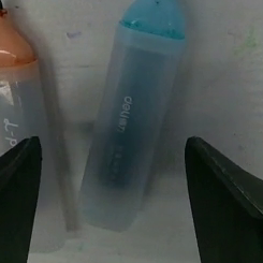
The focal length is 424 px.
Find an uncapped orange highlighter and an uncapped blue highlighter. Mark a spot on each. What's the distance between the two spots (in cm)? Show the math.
Uncapped orange highlighter: at (13, 105), depth ≈ 15.3 cm
Uncapped blue highlighter: at (133, 115), depth ≈ 14.5 cm
Gap across the image ≈ 4.3 cm
Depth gap = 15.3 - 14.5 = 0.8 cm
Total distance = sqrt(gap across the image^2 + depth gap^2) = sqrt(4.3^2 + 0.8^2) = 4.4 cm
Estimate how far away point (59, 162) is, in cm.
17.0
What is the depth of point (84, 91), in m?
0.161
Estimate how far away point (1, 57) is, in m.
0.149
